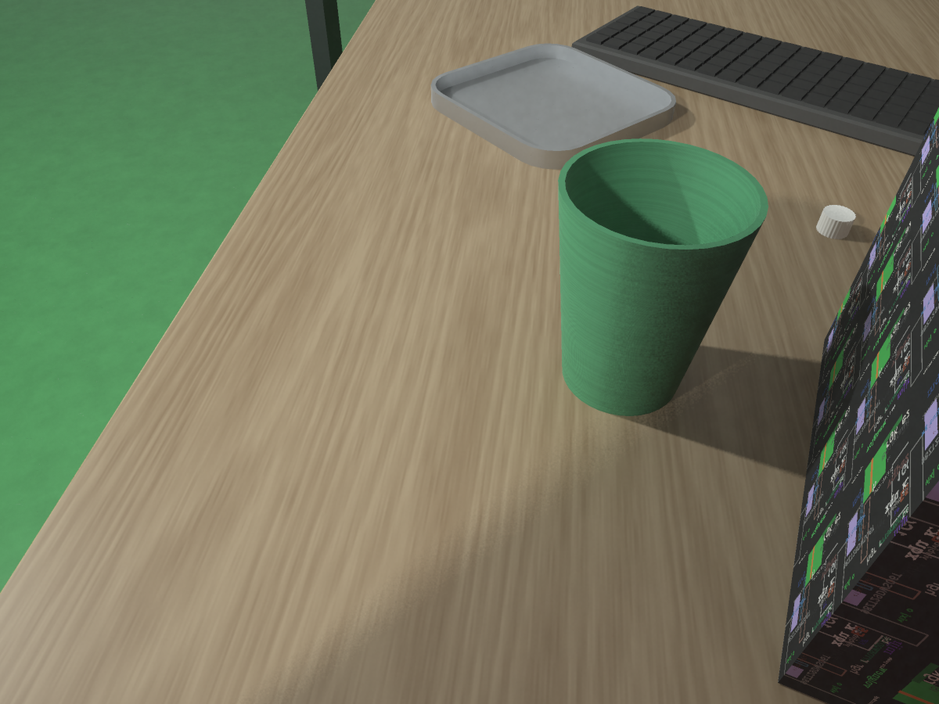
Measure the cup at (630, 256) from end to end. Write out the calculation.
Real size ≈ 12.9 cm
Edge pixels: (565, 383), (688, 145)
Size in pixels = √((688 - 565)² + (383 - 145)²) = 268 px
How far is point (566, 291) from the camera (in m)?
0.331
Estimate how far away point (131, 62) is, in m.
2.535
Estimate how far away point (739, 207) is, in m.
0.319
